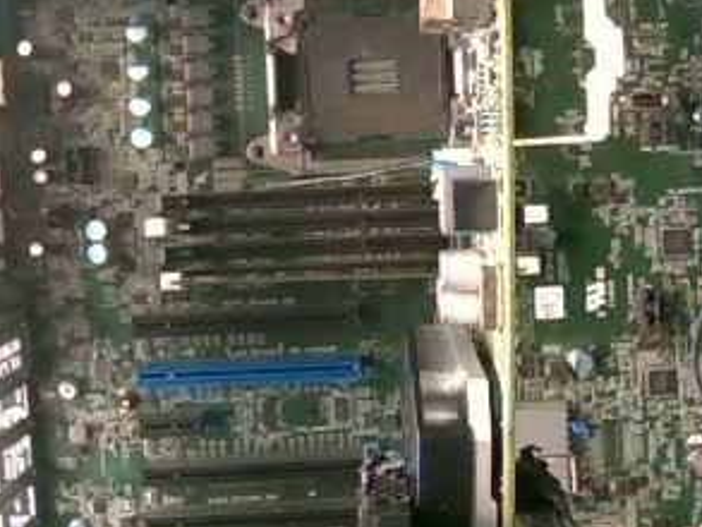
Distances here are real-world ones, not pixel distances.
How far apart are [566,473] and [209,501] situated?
0.147 meters

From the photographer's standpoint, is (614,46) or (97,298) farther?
(97,298)

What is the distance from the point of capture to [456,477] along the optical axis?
13.3 centimetres

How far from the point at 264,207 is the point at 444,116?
0.081 m

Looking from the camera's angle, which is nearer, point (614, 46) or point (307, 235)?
point (614, 46)

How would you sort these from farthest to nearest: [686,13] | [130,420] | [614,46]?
[130,420], [686,13], [614,46]

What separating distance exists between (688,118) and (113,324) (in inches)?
9.80

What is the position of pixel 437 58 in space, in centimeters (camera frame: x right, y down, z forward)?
(3.5, -8.2, 37.4)

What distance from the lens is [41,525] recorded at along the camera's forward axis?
0.401m

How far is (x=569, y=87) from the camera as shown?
0.376 metres

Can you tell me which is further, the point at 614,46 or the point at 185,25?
the point at 185,25

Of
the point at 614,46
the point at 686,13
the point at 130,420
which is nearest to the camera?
the point at 614,46

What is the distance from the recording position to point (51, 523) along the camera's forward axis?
0.401 meters

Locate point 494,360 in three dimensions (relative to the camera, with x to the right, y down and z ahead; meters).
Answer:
(0.022, 0.015, 0.144)

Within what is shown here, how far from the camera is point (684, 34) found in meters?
0.372

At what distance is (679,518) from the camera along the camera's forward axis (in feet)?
1.287

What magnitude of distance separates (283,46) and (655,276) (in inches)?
7.01

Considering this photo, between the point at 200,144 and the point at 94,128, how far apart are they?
0.044m

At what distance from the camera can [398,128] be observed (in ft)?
1.236

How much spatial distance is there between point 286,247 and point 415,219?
0.053 meters

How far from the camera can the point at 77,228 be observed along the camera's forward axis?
1.272ft

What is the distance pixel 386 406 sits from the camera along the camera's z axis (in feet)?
1.281

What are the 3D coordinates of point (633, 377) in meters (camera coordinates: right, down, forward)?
(0.117, 0.047, 0.387)
